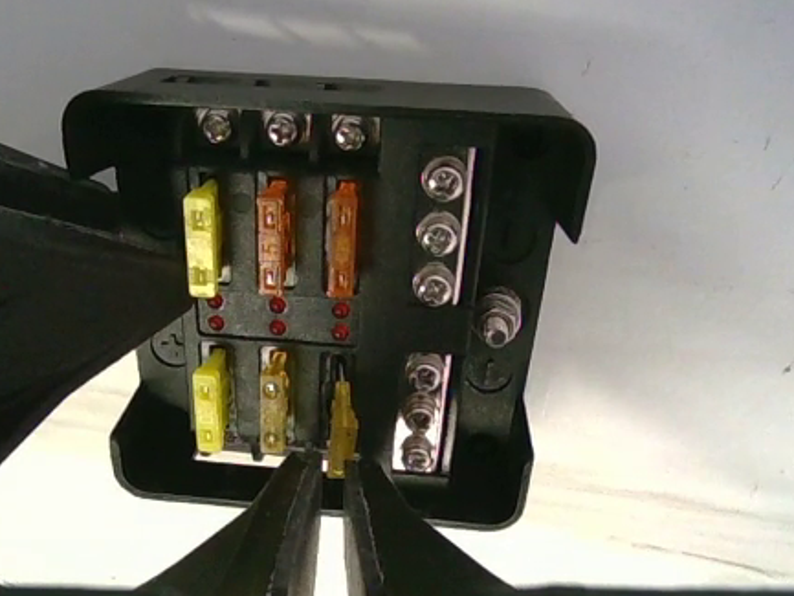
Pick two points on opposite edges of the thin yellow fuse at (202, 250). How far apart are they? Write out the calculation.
Physical size ≈ 2.0 cm
Endpoints: (202, 186), (202, 298)
Apparent size = 298 − 186 = 112 px
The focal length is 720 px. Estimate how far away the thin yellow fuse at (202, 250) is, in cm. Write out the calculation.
Distance from the camera = focal length × physical size / apparent size = 720 × 2.0 / 112 = 12.9 cm
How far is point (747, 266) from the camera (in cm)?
15.4
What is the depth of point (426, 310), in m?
0.13
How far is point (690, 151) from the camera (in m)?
0.14
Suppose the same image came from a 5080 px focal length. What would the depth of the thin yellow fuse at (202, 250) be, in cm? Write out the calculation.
Distance from the camera = focal length × physical size / apparent size = 5080 × 2.0 / 112 = 90.7 cm
